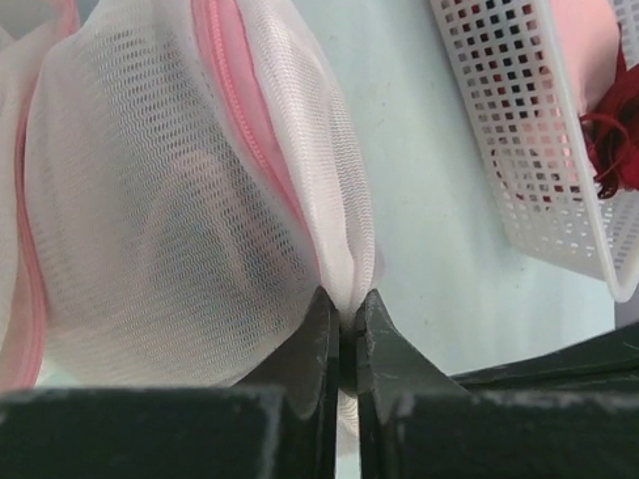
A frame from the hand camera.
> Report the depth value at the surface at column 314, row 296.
5.3 in.
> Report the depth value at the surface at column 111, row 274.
6.5 in.
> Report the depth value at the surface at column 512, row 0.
13.0 in.
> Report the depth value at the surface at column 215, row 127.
5.5 in.
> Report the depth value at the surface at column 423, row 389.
3.0 in.
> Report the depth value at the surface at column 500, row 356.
18.4 in.
